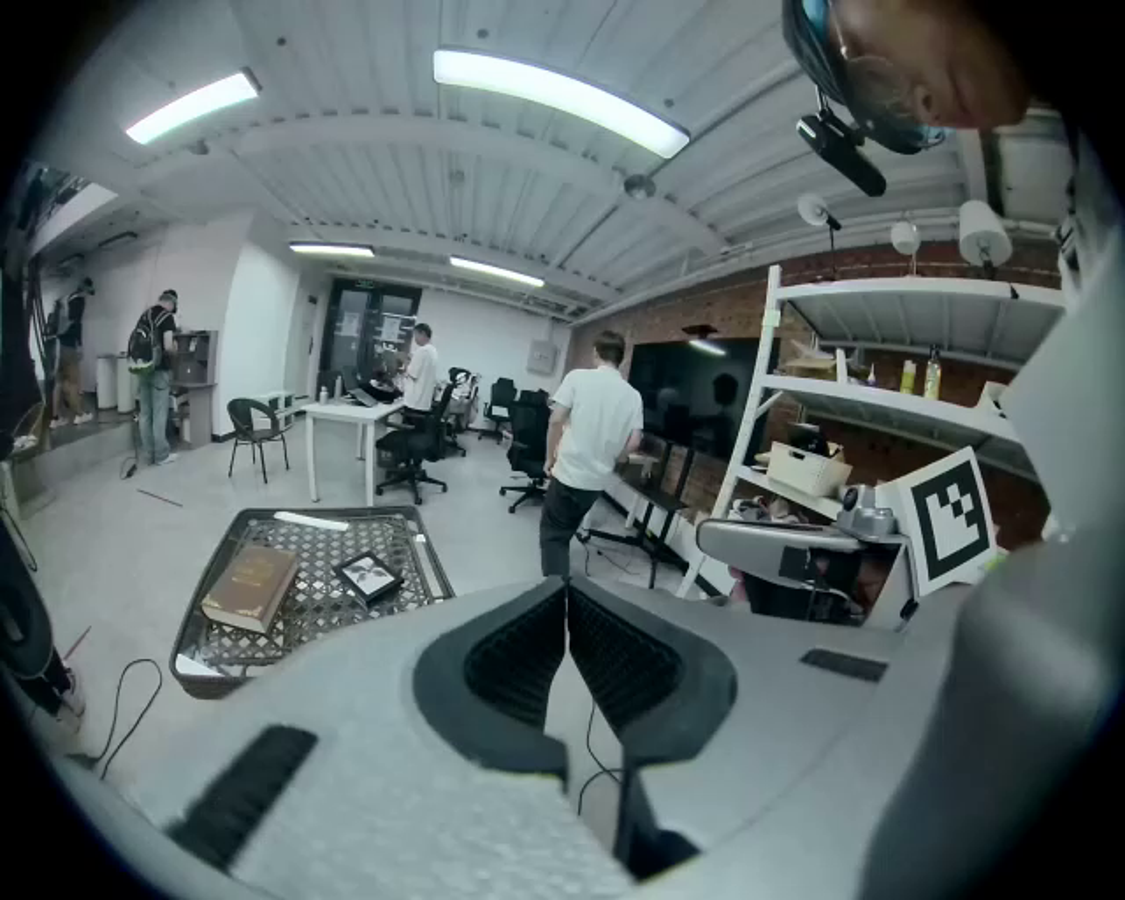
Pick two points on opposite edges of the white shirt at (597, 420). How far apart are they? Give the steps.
Actual size: about 62.1 cm
Endpoints: (597, 368), (597, 489)
Size in the image = 489 - 368 = 121 px
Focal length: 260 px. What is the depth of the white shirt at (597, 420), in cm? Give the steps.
Depth = focal length * actual size / size in the image = 260 * 62.1 / 121 = 133.4 cm
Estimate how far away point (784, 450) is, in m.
0.87
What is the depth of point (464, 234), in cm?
269.0
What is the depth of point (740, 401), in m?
1.27
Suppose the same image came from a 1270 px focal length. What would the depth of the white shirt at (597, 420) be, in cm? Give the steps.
Depth = focal length * actual size / size in the image = 1270 * 62.1 / 121 = 651.8 cm
